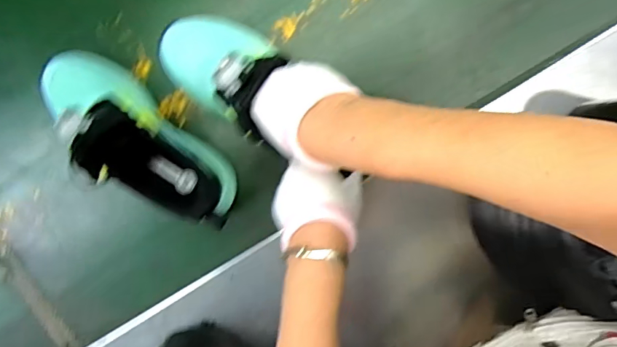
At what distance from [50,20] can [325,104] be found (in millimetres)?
360

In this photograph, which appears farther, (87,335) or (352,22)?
(87,335)

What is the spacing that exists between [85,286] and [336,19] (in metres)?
0.416

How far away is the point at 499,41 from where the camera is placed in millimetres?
484

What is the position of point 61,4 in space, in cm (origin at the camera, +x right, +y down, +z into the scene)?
(-26.5, -18.1, 51.4)

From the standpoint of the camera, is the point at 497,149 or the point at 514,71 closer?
the point at 497,149

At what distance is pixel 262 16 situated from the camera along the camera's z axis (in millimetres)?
494

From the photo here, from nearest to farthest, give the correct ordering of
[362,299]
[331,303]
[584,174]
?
[584,174] → [331,303] → [362,299]

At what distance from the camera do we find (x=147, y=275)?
556 millimetres

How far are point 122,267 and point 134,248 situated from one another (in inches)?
1.15

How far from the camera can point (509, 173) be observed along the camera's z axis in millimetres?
243

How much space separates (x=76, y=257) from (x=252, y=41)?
0.321 meters

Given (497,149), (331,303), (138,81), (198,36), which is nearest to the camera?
(497,149)

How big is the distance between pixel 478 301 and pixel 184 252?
0.356 m

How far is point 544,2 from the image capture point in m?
0.472

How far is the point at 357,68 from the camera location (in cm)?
48.8

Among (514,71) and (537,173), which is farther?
(514,71)

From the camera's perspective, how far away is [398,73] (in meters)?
0.487

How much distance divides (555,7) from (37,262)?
640mm

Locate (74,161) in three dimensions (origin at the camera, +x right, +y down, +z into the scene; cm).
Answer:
(-19.3, -0.9, 38.7)

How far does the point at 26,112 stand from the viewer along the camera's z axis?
54.9cm

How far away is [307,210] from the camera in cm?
37.9

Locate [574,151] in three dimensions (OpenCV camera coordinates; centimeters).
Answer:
(13.1, -1.0, 22.1)
